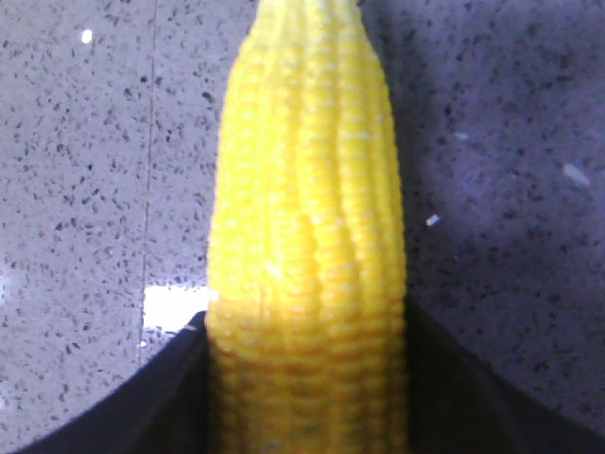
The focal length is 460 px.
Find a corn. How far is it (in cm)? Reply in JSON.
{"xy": [307, 259], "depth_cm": 9.2}
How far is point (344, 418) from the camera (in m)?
0.091
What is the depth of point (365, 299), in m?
0.093
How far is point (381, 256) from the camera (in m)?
0.096
